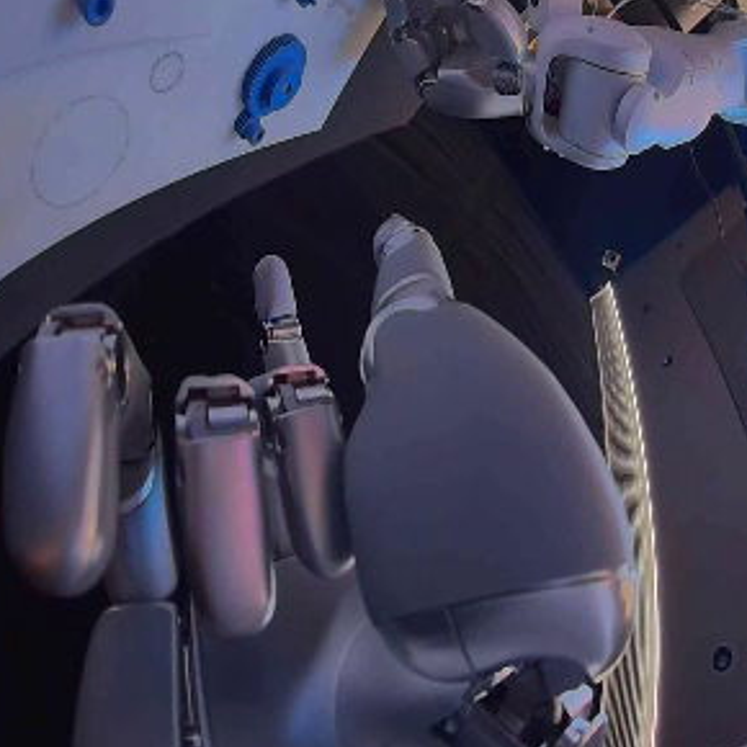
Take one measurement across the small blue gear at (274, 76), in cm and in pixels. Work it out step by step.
Real size ≈ 7.4 cm
Edges: (235, 125), (300, 45)
Size in the image = √((300 − 235)² + (125 − 45)²) = 103 px
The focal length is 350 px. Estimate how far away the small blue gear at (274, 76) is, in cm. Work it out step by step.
Distance from the camera = focal length × real size / size in the image = 350 × 7.4 / 103 = 25.1 cm
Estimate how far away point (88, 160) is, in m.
0.153
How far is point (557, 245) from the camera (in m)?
2.296
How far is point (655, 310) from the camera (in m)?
1.733
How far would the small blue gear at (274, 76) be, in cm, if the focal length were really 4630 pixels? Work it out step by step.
Distance from the camera = focal length × real size / size in the image = 4630 × 7.4 / 103 = 332.6 cm
